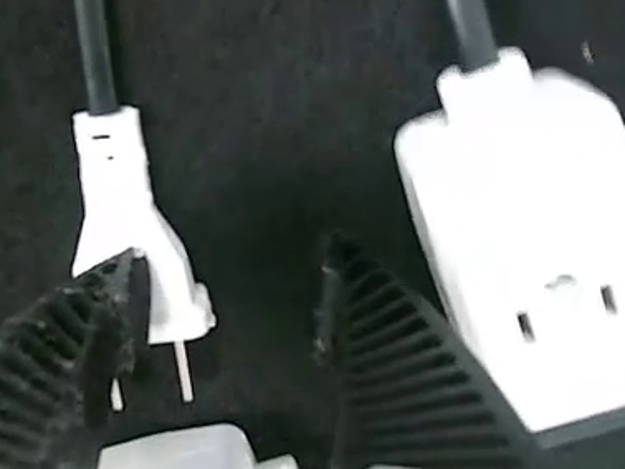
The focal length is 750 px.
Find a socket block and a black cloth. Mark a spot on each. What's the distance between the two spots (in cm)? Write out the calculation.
Socket block: at (549, 245), depth ≈ 10.2 cm
Black cloth: at (243, 30), depth ≈ 10.9 cm
Offset across the image ≈ 5.1 cm
Depth offset = 10.9 - 10.2 = 0.7 cm
Total distance = √(offset across the image² + depth offset²) = √(5.1² + 0.7²) = 5.1 cm
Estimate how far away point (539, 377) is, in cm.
10.8
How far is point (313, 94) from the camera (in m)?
0.112
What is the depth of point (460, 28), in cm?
10.5
